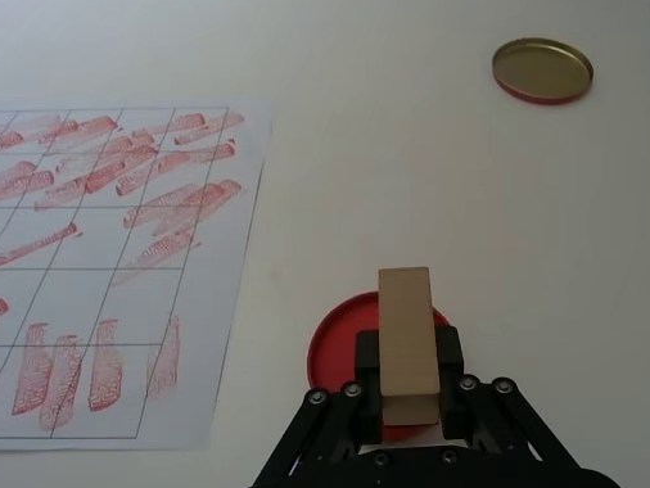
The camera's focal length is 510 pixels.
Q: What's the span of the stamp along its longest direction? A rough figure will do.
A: 5 centimeters.
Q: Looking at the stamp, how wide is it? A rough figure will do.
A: 2 centimeters.
